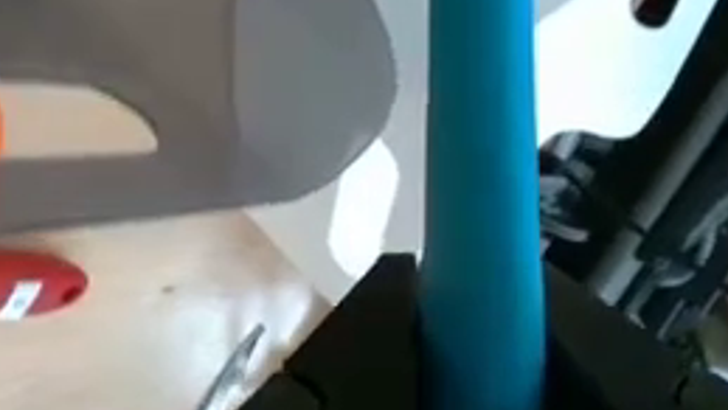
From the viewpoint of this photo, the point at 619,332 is 3.3 in away.
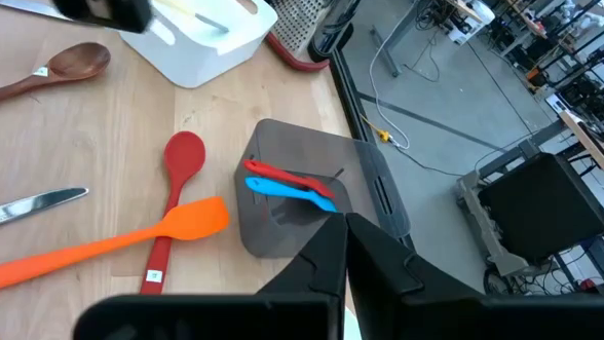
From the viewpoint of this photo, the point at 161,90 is 16.8 in away.
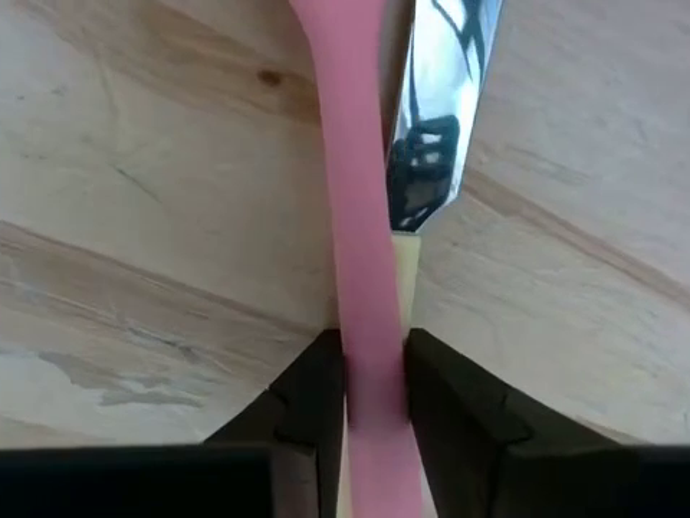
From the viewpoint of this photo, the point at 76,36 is 2.8 in away.
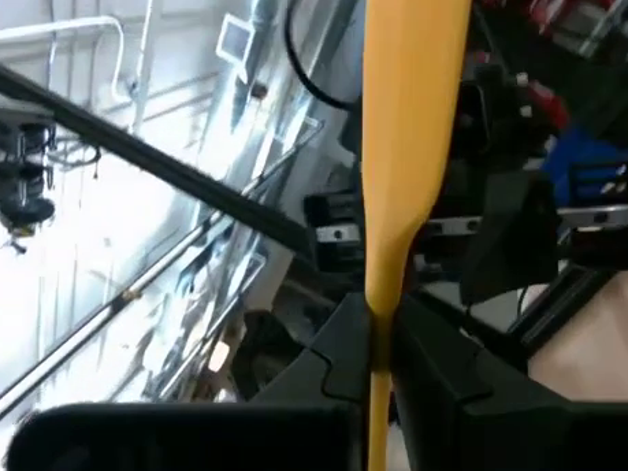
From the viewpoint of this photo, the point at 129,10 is 119.7 in away.
